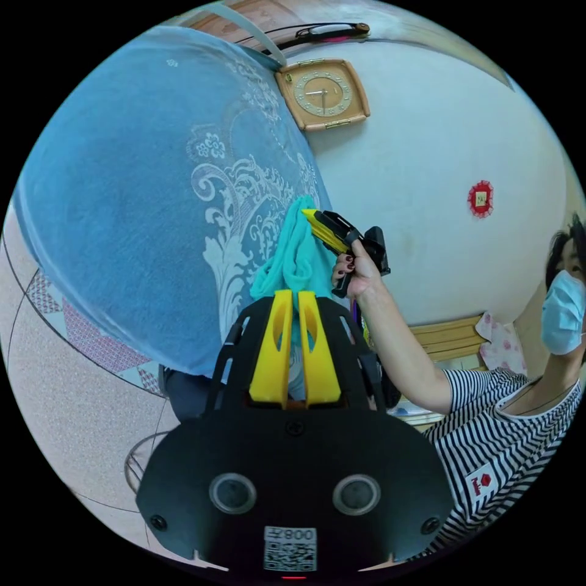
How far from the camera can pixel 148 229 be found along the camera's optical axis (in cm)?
13.9

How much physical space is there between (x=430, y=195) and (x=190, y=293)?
1.870 meters

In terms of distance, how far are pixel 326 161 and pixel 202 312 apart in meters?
1.490

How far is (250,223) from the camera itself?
13.20 inches

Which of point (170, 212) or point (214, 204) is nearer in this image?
point (170, 212)

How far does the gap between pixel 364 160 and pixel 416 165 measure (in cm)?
46.4

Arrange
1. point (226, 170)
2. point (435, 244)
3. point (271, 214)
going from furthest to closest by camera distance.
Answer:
point (435, 244)
point (271, 214)
point (226, 170)

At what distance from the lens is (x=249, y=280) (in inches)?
12.37

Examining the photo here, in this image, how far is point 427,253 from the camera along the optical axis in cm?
155.9

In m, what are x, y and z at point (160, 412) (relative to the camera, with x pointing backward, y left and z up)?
(-0.659, 0.770, -0.660)

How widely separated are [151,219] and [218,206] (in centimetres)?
13.1

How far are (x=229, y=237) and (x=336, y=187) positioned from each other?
139.4 cm

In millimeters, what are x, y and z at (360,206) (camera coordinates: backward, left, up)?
(-1364, -593, 831)

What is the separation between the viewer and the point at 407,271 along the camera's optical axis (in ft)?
5.981

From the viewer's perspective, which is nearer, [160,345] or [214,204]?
[160,345]

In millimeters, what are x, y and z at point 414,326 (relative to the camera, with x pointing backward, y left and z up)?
(-2588, -2130, -522)

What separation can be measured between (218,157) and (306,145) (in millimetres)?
1070

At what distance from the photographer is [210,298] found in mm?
218

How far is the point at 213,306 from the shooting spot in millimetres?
221

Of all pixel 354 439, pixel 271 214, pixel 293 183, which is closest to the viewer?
pixel 354 439

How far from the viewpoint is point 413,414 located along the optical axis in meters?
1.843

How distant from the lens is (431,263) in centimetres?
163.5
